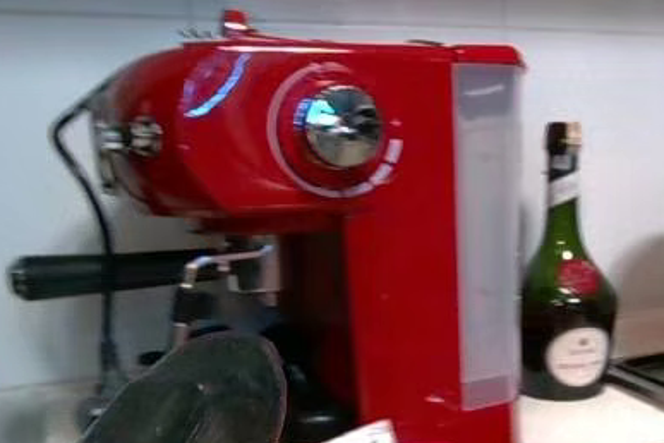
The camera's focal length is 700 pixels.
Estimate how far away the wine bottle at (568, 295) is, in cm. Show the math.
Real span ≈ 23.2 cm
Edge pixels: (568, 124), (568, 400)
Span in the image = 400 - 124 = 276 px
Depth = focal length · real span / span in the image = 700 · 23.2 / 276 = 58.8 cm
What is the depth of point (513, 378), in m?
0.455
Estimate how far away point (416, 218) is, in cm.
41.0
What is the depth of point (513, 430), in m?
0.456
